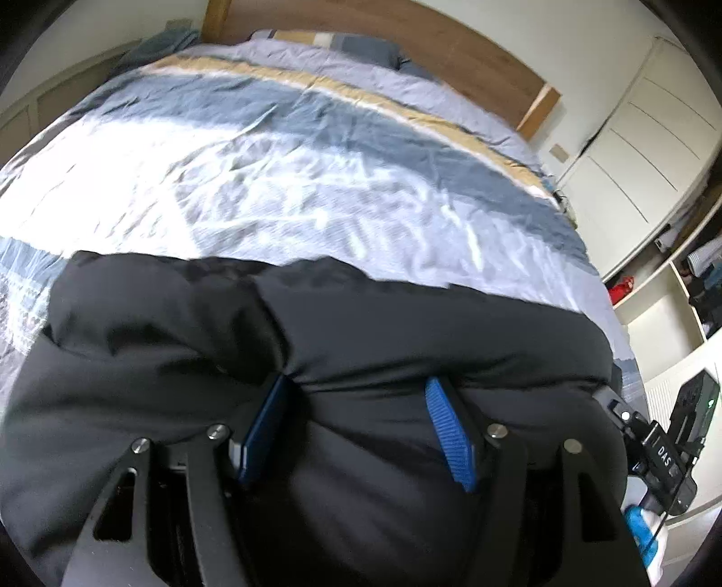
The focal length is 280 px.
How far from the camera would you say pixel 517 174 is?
2.712 feet

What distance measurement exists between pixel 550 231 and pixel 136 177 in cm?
91.3

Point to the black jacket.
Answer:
[406,325]

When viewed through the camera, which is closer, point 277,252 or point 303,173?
point 277,252

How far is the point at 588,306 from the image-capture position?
0.494m

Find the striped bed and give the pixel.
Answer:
[316, 190]

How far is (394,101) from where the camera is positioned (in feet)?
2.470

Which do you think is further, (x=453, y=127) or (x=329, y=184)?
(x=453, y=127)

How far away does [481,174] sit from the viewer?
0.620 m

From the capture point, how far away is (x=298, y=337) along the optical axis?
0.126 meters

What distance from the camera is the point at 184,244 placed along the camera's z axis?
21.7cm

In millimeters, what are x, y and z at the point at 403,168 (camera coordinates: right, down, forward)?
(80, -242, 448)

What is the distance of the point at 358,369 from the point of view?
4.72 inches

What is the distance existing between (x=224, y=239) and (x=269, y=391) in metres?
0.193

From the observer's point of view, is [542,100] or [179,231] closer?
[179,231]

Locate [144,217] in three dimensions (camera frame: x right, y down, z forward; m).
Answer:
(-0.221, -0.090, 0.213)

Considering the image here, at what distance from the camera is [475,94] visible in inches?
39.01

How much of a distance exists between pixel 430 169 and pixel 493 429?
53.8 cm

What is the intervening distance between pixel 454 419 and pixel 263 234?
240 millimetres
